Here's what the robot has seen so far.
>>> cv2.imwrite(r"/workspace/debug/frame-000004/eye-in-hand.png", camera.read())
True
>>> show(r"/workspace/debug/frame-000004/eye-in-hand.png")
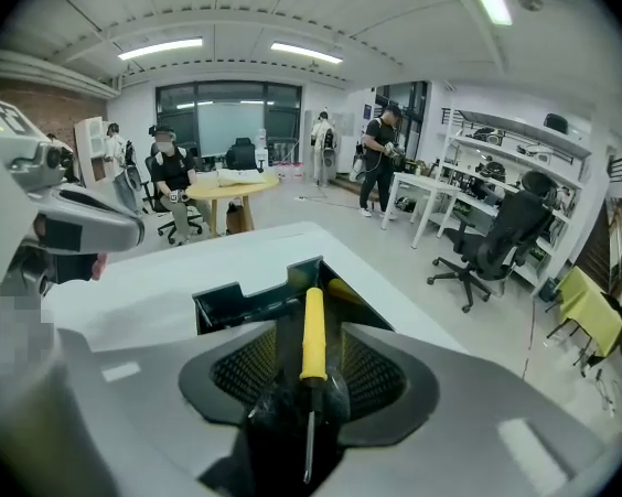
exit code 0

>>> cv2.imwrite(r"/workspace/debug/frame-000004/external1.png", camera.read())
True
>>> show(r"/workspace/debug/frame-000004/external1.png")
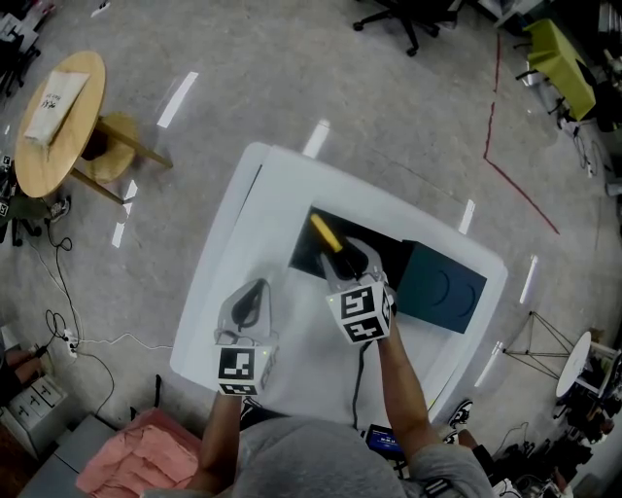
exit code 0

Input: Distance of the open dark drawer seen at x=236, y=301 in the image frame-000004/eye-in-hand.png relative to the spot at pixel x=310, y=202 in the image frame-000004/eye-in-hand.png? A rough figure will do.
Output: 9 feet
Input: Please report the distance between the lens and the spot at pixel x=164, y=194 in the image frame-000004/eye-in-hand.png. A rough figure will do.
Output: 4 feet
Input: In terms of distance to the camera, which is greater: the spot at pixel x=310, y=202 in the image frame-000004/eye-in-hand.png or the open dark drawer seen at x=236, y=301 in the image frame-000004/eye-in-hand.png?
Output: the spot at pixel x=310, y=202 in the image frame-000004/eye-in-hand.png
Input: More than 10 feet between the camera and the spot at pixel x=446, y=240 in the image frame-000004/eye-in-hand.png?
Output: no
